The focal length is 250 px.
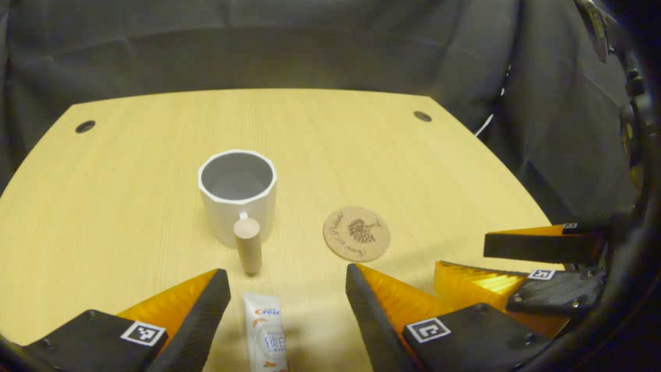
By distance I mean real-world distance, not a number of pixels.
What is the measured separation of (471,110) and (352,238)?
74.7 centimetres

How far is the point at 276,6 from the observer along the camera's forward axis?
391mm

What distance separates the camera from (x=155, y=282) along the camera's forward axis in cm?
21.7

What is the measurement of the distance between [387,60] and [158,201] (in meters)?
0.624

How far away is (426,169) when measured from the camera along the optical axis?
45.9 cm

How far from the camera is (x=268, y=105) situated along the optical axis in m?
0.505

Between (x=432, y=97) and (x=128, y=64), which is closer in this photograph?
(x=128, y=64)

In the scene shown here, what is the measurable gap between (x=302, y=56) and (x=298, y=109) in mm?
152

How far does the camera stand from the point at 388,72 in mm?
589

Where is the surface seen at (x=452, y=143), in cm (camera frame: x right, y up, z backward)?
(30.5, 10.7, -55.2)

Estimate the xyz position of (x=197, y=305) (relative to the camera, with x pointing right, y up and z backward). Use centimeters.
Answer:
(-5.8, -6.7, -9.3)

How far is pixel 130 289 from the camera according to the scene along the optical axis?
19.7cm

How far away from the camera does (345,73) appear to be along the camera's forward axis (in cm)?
56.6

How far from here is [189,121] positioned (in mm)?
426

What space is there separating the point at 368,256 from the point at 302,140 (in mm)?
262

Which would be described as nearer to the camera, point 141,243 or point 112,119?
point 141,243

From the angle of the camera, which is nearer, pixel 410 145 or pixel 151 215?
pixel 151 215

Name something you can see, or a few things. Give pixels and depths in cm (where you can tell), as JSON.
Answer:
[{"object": "coaster", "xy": [357, 233]}, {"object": "cup", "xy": [238, 191]}, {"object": "table", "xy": [100, 215], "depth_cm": 24.4}, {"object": "toothpaste", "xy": [268, 351]}]
